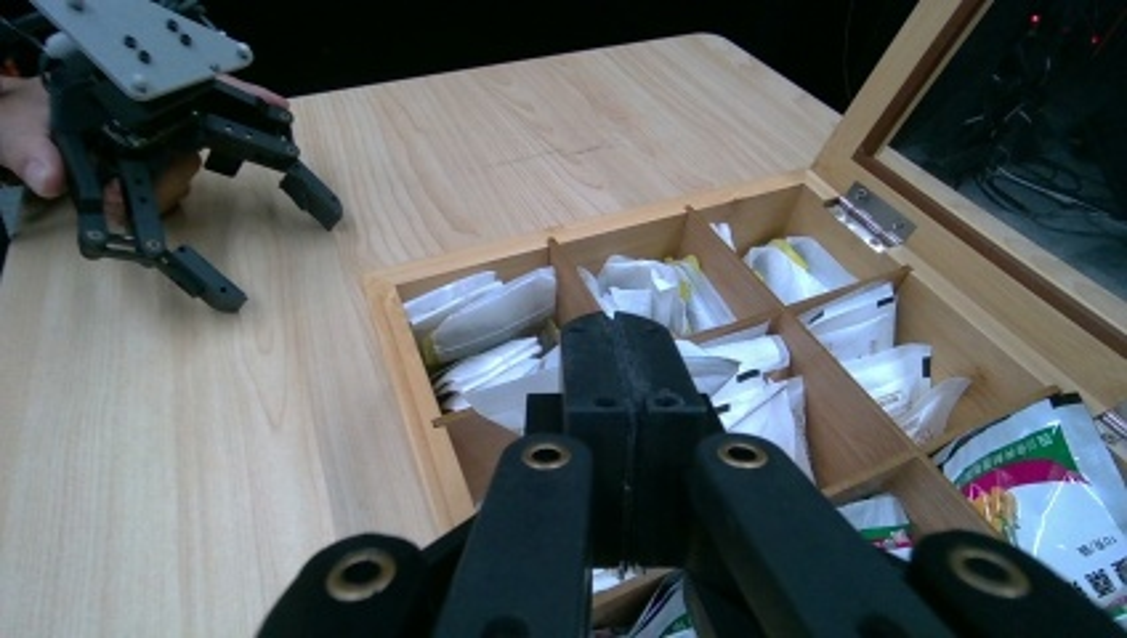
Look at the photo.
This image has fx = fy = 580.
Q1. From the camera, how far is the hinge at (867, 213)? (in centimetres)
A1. Roughly 27.3 cm.

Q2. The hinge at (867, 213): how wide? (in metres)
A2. Roughly 0.020 m.

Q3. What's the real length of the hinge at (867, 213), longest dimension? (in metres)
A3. Roughly 0.037 m.

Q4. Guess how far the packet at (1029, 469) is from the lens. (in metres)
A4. Roughly 0.198 m.

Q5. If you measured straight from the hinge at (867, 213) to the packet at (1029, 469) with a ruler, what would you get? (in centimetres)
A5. Roughly 12.8 cm.

